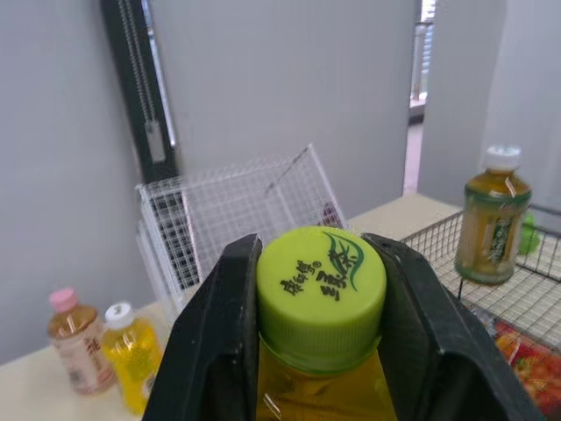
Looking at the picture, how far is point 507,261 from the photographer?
370 mm

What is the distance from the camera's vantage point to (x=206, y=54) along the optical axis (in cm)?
65.3

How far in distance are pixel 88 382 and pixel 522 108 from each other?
3.494 feet

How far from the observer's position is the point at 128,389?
1.365 feet

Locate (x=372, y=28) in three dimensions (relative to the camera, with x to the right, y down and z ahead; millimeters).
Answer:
(227, -457, 850)

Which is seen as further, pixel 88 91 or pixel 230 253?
pixel 88 91

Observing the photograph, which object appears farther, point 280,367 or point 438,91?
point 438,91

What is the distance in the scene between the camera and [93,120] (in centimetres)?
58.0

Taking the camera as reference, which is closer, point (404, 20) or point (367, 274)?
point (367, 274)

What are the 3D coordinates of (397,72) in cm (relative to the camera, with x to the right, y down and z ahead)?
(32.4, -39.0, 95.8)

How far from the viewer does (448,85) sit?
3.020 ft

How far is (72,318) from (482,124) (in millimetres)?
982

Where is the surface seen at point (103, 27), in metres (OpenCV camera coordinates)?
(-0.287, -0.295, 0.544)

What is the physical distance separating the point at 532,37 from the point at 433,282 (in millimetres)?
986

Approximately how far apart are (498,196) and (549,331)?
1.024ft

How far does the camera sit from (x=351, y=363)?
0.249 ft

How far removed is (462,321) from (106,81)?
25.82 inches

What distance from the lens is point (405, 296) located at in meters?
0.07

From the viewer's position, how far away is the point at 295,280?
0.254ft

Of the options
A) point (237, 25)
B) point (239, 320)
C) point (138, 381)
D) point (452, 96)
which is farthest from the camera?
point (452, 96)

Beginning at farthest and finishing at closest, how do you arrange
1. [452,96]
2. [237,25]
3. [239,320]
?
1. [452,96]
2. [237,25]
3. [239,320]

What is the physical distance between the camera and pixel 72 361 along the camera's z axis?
1.443 ft

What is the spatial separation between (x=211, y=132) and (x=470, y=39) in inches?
26.86
